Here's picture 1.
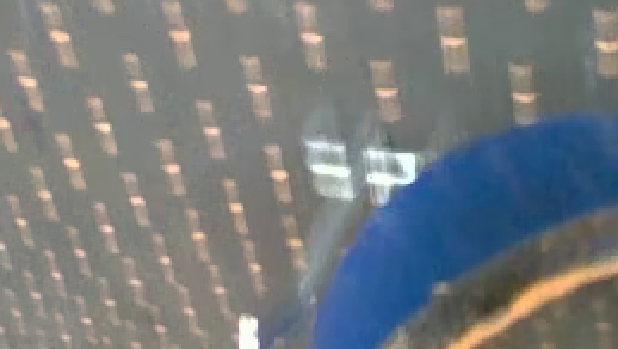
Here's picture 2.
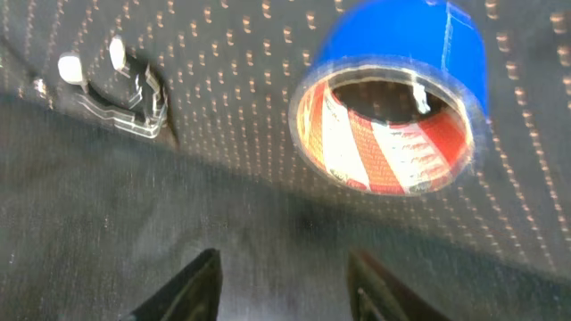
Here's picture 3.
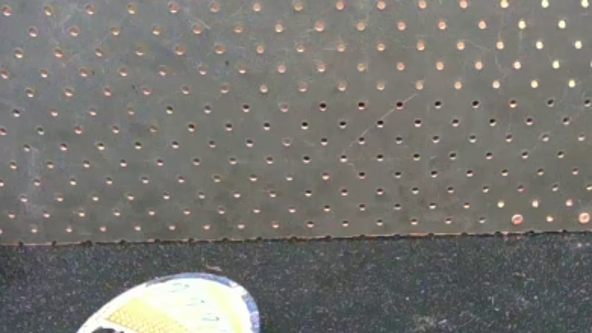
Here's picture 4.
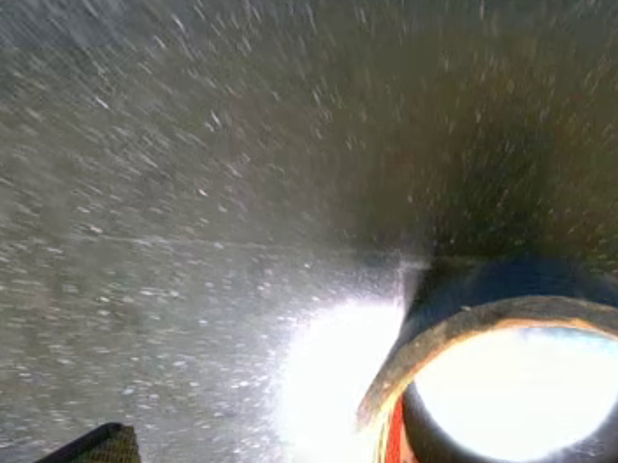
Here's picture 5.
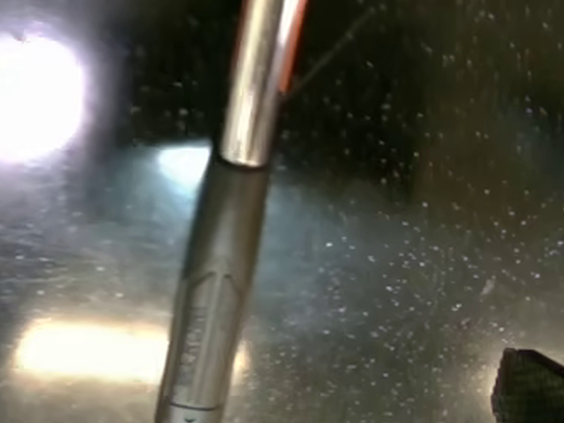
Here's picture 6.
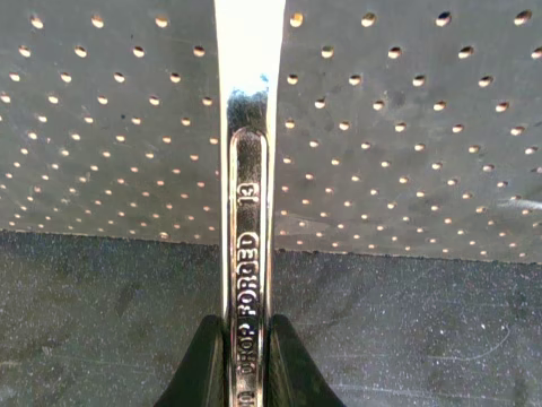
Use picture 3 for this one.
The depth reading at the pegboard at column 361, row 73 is 325 millimeters.
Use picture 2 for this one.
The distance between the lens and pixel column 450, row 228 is 267 millimeters.
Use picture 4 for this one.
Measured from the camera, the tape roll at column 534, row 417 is 162 millimeters away.
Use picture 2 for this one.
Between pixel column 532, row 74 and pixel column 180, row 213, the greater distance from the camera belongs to pixel column 180, row 213.
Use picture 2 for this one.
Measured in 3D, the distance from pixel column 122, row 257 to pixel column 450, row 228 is 343 millimeters.
